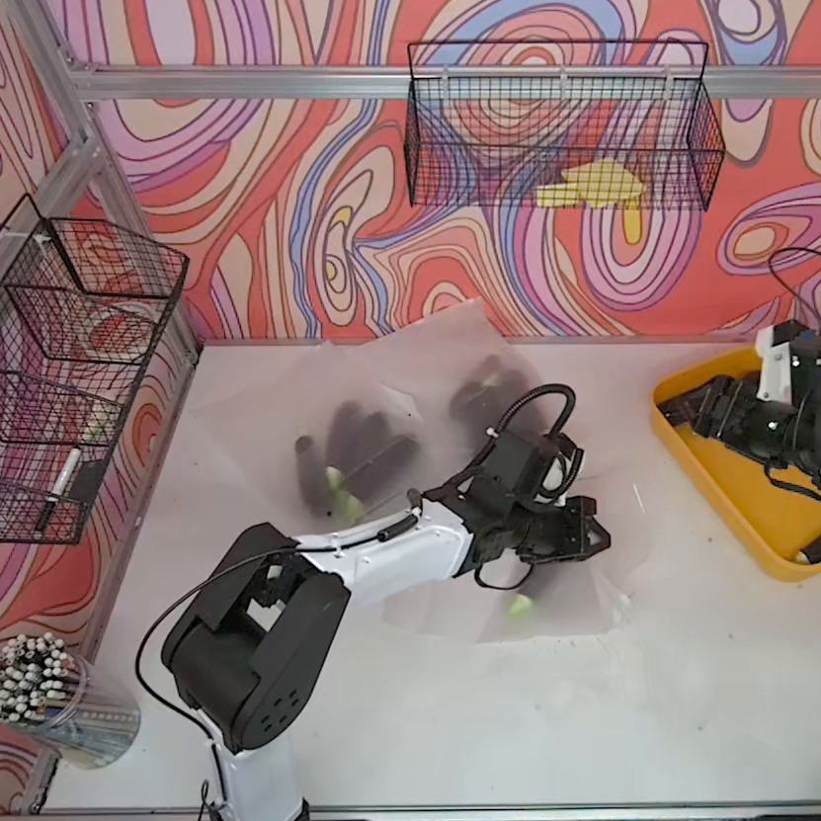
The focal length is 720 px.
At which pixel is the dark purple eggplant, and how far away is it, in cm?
(310, 481), 101.9 cm
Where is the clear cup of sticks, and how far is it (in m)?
(39, 685), 0.693 m
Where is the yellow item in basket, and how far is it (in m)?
(596, 184), 0.927 m
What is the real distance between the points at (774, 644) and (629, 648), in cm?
18.6
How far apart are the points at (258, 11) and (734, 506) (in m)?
0.85
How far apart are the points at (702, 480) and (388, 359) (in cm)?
54.4
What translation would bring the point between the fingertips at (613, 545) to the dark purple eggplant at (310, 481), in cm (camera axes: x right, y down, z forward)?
-40.4, -6.3, 14.7
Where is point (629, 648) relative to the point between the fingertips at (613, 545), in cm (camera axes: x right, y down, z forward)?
2.4, 13.1, 2.2
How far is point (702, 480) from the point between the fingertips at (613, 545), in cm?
17.9
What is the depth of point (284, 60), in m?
0.91
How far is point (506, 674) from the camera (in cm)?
87.6
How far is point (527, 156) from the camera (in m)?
1.02
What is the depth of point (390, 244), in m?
1.12
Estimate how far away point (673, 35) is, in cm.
89.6
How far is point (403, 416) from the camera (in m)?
1.10
